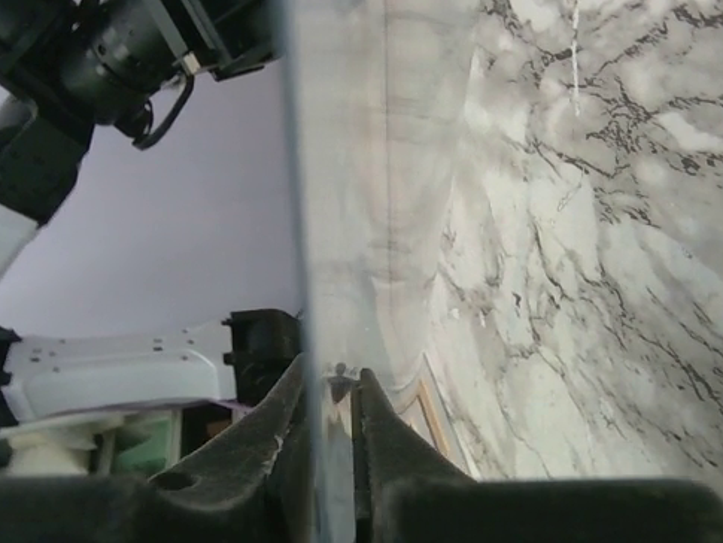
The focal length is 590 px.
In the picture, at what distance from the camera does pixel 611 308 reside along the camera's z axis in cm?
15.3

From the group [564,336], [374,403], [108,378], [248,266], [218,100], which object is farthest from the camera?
[248,266]

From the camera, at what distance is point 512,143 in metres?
0.198

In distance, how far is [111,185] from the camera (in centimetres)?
75.3

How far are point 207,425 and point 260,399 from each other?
7.735 ft

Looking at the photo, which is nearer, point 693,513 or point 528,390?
point 693,513

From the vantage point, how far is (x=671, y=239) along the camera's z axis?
0.411ft

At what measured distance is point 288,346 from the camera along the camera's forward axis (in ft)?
1.804

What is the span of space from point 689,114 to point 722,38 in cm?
1.5

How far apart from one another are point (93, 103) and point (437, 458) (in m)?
0.362

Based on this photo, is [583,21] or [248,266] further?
[248,266]

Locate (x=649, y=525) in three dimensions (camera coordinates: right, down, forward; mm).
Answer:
(16, 14, 31)

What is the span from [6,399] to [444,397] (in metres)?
0.386

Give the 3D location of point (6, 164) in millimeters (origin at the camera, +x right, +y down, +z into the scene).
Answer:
(-224, -67, 368)

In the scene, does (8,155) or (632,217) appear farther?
(8,155)

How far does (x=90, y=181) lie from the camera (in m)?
0.744

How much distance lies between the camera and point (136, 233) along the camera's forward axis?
0.795 metres

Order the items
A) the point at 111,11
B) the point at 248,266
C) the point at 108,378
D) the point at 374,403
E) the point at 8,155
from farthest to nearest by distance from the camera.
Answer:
the point at 248,266 → the point at 108,378 → the point at 8,155 → the point at 111,11 → the point at 374,403

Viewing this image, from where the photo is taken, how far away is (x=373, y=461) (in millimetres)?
83

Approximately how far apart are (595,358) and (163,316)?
801 mm

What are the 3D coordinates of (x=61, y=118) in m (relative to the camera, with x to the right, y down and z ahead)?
(-0.188, -0.096, 0.368)

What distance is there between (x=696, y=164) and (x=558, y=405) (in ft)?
0.346

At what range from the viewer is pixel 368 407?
0.350ft
